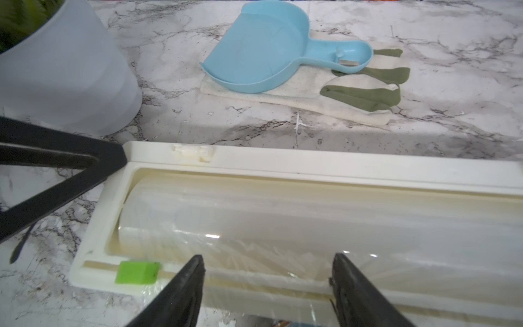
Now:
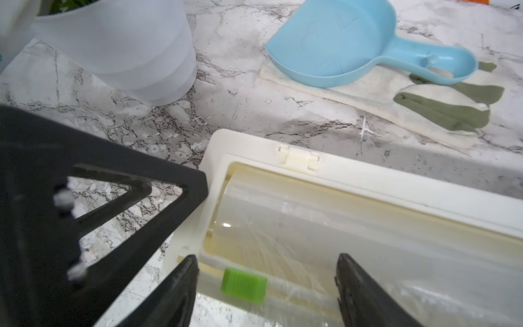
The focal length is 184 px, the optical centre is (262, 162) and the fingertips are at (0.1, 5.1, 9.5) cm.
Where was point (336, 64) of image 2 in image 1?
[267, 71]
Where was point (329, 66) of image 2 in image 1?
[262, 73]
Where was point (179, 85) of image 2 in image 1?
[123, 112]
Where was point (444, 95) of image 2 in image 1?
[362, 82]
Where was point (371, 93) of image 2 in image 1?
[300, 91]
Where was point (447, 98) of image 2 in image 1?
[364, 84]
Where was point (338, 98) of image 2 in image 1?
[271, 100]
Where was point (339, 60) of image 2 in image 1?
[270, 67]
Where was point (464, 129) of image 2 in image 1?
[380, 108]
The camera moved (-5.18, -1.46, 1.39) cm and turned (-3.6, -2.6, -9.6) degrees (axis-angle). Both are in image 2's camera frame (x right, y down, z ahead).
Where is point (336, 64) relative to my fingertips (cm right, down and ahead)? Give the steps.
In image 1: (267, 71)
Lens distortion: small
Corrected for the turn = (267, 71) rotated by (3.6, 2.6, 9.6) degrees = (292, 59)
Parallax in x = 292 - 336 = -44 px
Pixels from centre = 292 - 262 = 30 px
Depth = (focal length · move right - pixels from centre · move ahead) / parallax = (184 · (-5.18) - 30 · 1.39) / (-44) = (-953.12 - 41.7) / (-44) = -994.82 / (-44) = 22.6 cm
Right of the camera ≈ 9.1 cm
Down from the camera ≈ -11.2 cm
From the fingertips = (right, down, depth) - fingertips = (9.1, -11.2, 22.6) - (0.1, 5.1, 9.5) = (9.0, -16.3, 13.1) cm
If I closed now, would that point be between the fingertips? no
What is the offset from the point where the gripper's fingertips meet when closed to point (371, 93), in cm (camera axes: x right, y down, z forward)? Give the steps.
In image 1: (300, 91)
Lens distortion: small
Corrected for the turn = (300, 91) rotated by (3.6, 2.6, 9.6) degrees = (323, 85)
Parallax in x = 323 - 371 = -48 px
Pixels from centre = 323 - 262 = 61 px
Depth = (focal length · move right - pixels from centre · move ahead) / parallax = (184 · (-5.18) - 61 · 1.39) / (-48) = (-953.12 - 84.79) / (-48) = -1037.91 / (-48) = 21.6 cm
Right of the camera ≈ 12.8 cm
Down from the camera ≈ -7.6 cm
From the fingertips = (right, down, depth) - fingertips = (12.8, -7.6, 21.6) - (0.1, 5.1, 9.5) = (12.7, -12.7, 12.1) cm
If I closed now, would that point be between the fingertips? no
